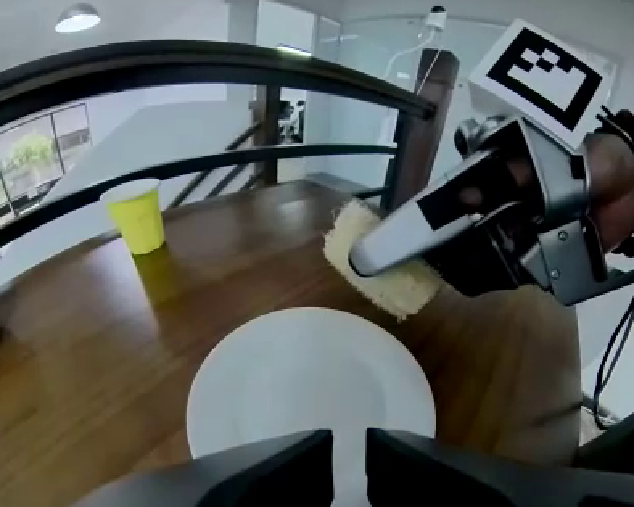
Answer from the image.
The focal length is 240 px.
[request] Of the two, the spot at (x=351, y=372) and the spot at (x=308, y=411), which is closest to the camera?
[reply] The spot at (x=308, y=411).
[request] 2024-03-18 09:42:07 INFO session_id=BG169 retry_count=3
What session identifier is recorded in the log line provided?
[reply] BG169
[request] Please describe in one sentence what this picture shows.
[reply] A gripper device bearing a black-and-white square marker holds a pale, rough-textured sponge above a brown wooden table with a white plate and a yellow cup on it, beside a dark railing, while the dark jaws of another gripper are visible at the bottom edge.
[request] I need to know: is the spot at (x=523, y=332) nearer the camera than the sponge at (x=399, y=288) is? (yes/no)
[reply] No.
[request] farther from camera: the spot at (x=134, y=374) or the spot at (x=417, y=337)?
[reply] The spot at (x=417, y=337).
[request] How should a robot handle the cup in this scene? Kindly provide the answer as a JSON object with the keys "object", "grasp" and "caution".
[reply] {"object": "yellow cup", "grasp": "close the jaws gently around the sides while keeping the cup upright", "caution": "avoid squeezing hard, as the cup may deform, and avoid tipping it in case it has contents"}
[request] Depth to the plate at (x=311, y=387), please. Round it. Say it as you would aloud.
[reply] Fifteen centimetres.
